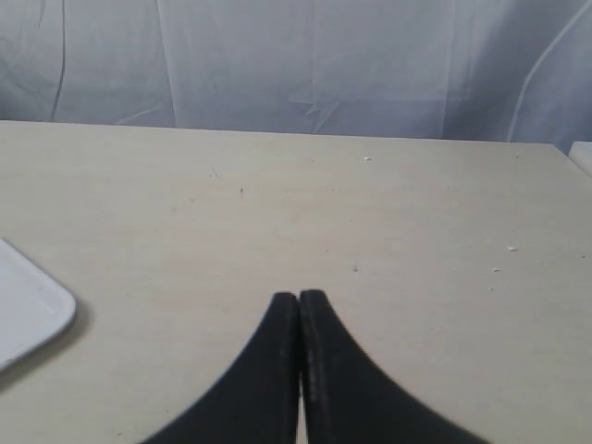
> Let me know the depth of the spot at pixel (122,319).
379 millimetres
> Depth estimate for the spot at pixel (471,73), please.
735 millimetres
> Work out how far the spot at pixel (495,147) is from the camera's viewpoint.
723 millimetres
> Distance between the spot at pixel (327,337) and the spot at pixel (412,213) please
469 millimetres
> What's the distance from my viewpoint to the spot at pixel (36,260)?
439 millimetres
